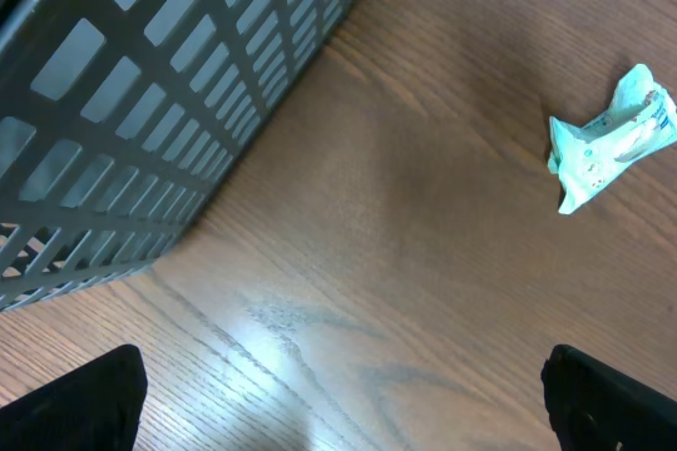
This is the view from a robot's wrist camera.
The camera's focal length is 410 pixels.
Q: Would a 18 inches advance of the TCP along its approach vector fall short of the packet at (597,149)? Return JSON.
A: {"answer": false}
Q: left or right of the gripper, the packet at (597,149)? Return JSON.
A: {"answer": "right"}
